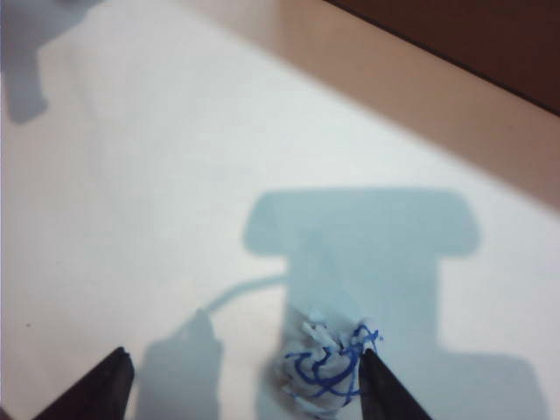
From the lens, point (545, 181) is about 14.0 cm away.
With point (499, 87) set to zero depth, point (79, 27) sits at 3.3 cm.
The real-world distance between point (499, 87) and point (410, 48) is approximately 3.5 cm.
Point (410, 48) lies at roughly 15.4 cm from the camera.
From where the picture was taken, point (424, 169) is about 14.7 cm away.
The picture puts point (249, 72) at a depth of 16.3 cm.
